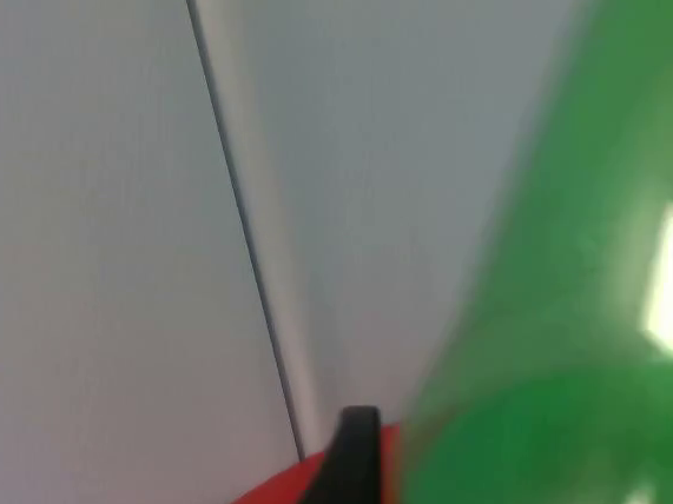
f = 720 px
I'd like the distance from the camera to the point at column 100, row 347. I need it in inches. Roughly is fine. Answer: The depth is 9 inches.
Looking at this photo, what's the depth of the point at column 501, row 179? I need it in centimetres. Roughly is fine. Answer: 31 centimetres.
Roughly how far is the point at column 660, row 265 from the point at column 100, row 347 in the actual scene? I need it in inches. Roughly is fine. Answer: Best guess: 6 inches.
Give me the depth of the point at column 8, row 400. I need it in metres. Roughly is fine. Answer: 0.22 metres, roughly.
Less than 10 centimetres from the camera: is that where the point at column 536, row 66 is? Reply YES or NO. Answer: NO
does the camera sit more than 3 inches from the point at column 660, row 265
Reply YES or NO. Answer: YES
